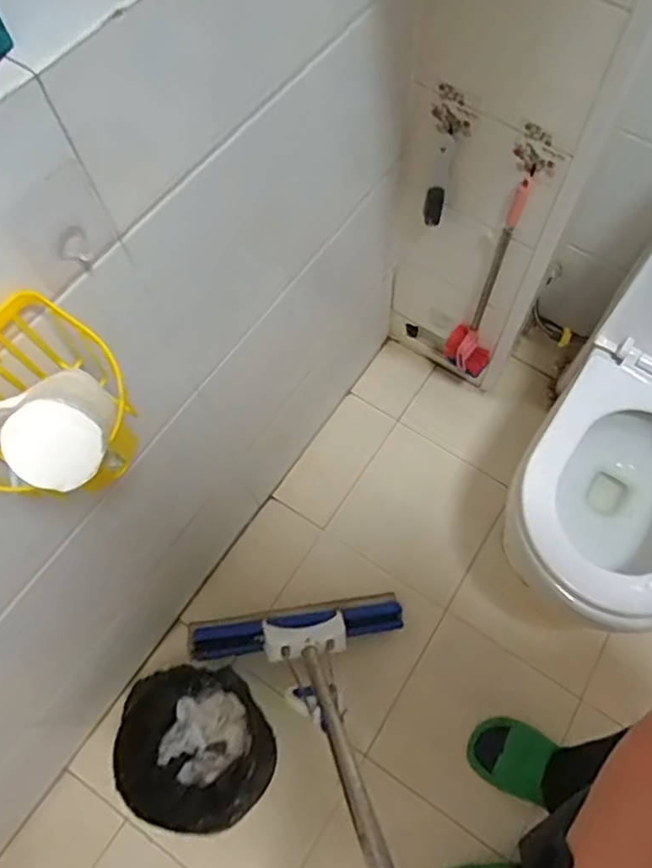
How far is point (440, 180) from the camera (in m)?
0.986
